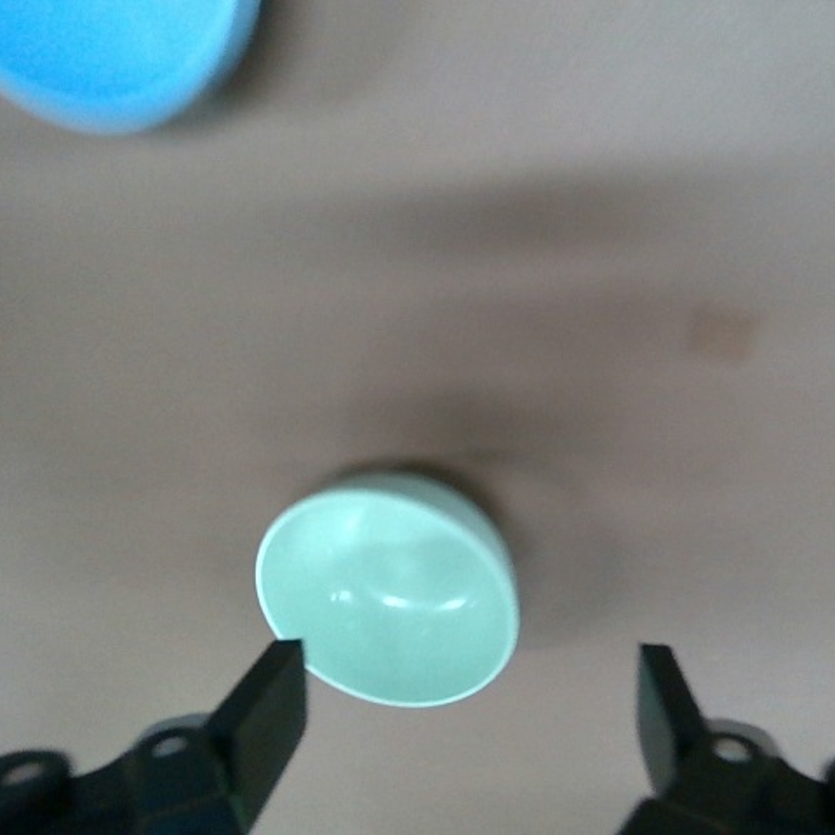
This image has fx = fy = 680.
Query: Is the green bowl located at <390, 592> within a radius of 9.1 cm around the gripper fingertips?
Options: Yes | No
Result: No
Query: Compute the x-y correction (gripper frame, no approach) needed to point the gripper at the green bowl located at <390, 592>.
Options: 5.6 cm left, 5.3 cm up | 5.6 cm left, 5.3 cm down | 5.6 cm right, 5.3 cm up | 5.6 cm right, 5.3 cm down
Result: 5.6 cm left, 5.3 cm down
